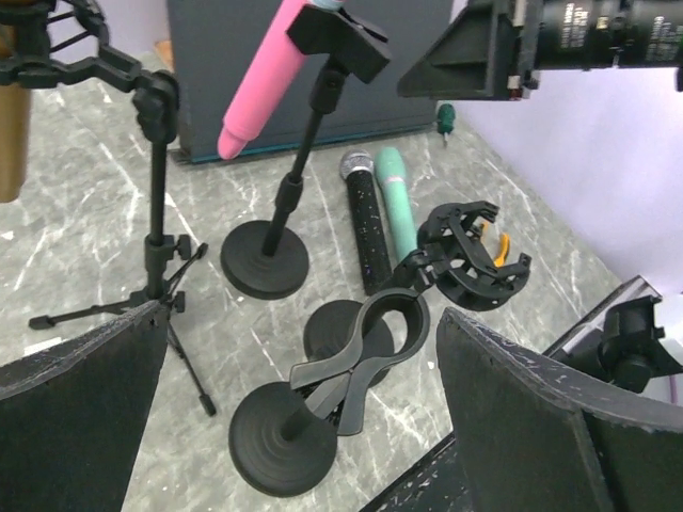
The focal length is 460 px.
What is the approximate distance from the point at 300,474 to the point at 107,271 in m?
0.30

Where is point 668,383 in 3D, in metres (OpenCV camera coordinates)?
(0.474, 0.185, 0.684)

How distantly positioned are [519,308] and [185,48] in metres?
0.56

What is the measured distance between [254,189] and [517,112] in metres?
0.53

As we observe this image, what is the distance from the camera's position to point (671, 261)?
761 mm

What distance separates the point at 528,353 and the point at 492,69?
0.28m

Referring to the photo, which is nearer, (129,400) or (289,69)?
(129,400)

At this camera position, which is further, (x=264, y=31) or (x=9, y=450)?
(x=264, y=31)

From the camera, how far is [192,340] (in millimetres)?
485

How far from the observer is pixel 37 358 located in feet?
0.30

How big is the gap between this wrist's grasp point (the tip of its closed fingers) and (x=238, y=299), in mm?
399

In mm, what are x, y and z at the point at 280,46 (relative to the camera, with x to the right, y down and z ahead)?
(-44, -148, 324)

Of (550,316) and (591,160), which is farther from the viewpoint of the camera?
(591,160)

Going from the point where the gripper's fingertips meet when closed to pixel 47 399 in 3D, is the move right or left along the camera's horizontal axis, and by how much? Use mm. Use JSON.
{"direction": "left", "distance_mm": 40}

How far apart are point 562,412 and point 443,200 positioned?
700 millimetres

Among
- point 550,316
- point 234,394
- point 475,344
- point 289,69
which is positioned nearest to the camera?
point 475,344

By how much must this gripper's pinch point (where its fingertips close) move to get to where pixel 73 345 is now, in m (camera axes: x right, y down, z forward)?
(-0.046, 0.001, -0.050)

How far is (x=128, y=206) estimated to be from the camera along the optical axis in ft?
1.80

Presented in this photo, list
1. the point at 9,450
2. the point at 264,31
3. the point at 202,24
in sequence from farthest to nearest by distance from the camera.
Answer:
1. the point at 264,31
2. the point at 202,24
3. the point at 9,450

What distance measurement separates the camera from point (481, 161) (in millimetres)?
851

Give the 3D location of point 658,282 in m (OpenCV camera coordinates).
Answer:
(0.529, 0.044, 0.787)

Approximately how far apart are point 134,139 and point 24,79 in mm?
434

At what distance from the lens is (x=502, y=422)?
0.320 ft

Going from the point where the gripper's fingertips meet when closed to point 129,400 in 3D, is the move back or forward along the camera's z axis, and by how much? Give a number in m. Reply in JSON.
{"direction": "back", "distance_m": 0.032}

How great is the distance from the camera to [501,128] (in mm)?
902

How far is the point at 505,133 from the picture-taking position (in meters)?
0.90

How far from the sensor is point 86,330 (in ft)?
1.49
